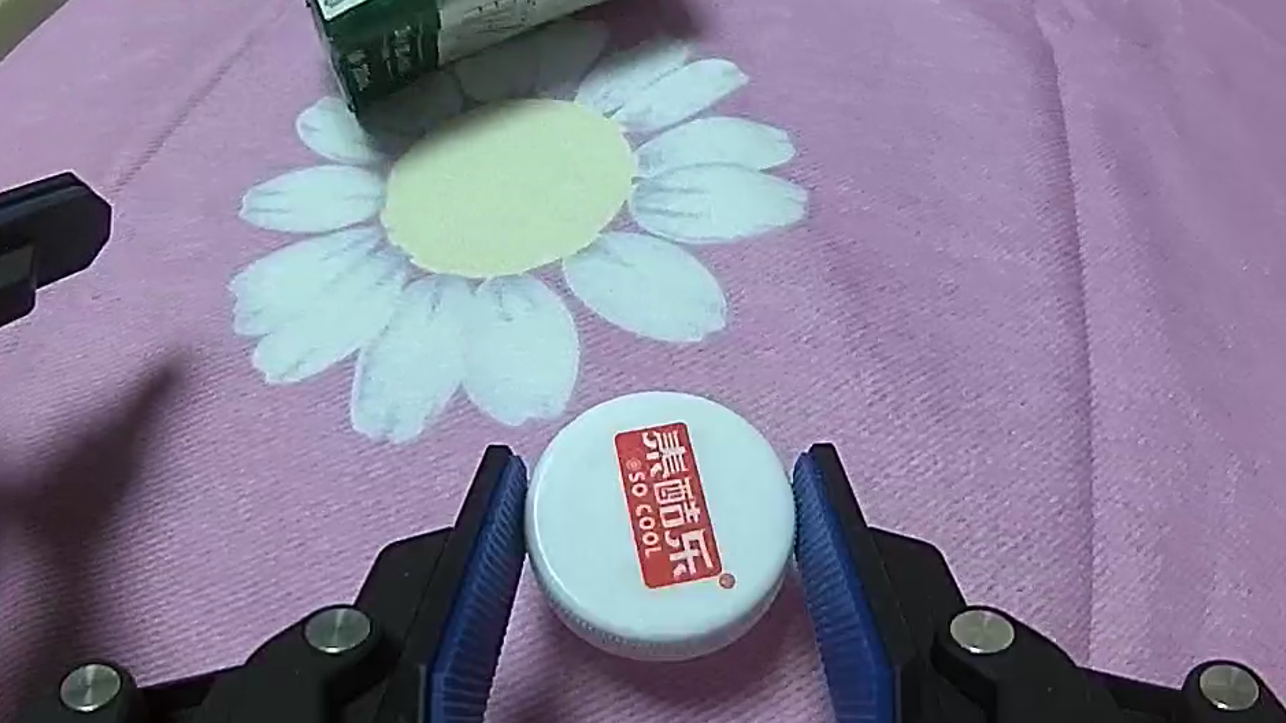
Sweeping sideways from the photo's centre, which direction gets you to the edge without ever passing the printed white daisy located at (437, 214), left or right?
Right
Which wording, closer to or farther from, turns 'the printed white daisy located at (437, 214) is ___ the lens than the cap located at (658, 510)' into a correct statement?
Farther from
